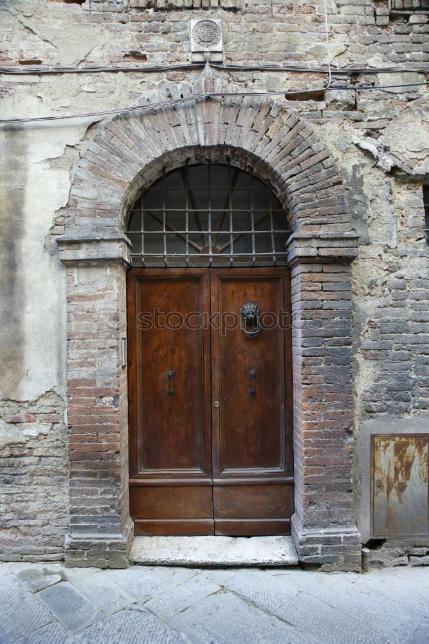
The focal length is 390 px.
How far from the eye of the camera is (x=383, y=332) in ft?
10.6

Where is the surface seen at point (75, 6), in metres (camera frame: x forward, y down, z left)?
(3.21, -2.59, 1.14)

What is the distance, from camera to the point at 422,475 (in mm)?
3242

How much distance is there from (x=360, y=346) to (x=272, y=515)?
1.66 m

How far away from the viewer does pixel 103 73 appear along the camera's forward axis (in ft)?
10.6

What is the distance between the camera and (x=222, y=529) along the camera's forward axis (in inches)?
134

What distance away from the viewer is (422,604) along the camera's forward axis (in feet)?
8.99

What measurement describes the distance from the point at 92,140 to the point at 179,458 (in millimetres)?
2785

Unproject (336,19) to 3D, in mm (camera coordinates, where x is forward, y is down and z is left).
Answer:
(3270, -2529, -1018)

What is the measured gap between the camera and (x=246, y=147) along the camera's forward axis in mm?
3152

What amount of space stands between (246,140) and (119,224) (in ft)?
4.05

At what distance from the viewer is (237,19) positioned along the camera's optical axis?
3.25m

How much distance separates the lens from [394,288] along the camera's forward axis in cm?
324

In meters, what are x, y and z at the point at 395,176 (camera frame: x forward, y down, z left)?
(3.27, -1.22, -1.52)

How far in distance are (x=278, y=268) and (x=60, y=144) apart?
6.87 feet

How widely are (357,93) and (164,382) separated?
296cm

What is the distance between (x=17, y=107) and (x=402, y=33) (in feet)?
10.8

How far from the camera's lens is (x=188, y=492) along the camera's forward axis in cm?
344
